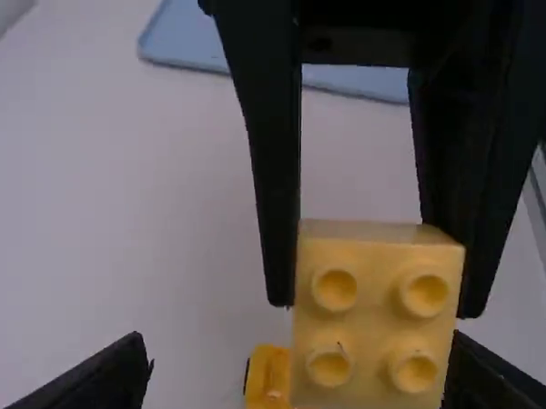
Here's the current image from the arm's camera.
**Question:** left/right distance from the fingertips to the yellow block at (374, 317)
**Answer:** 0.015 m right

